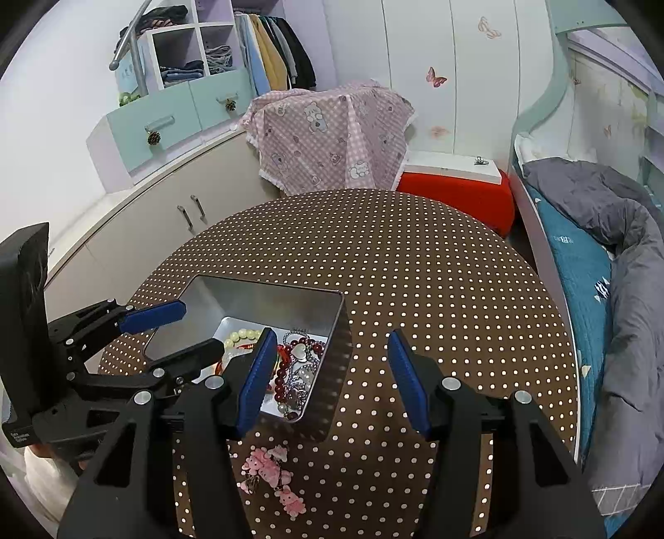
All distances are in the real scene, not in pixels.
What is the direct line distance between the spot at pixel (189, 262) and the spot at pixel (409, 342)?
Just about 12.6 inches.
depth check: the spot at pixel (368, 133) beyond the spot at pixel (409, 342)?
Yes
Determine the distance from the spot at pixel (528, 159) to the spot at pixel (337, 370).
Approximately 56.7 inches.
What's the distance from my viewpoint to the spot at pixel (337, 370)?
Its depth is about 6.6 inches.
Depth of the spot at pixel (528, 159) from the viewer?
37.2 inches from the camera.
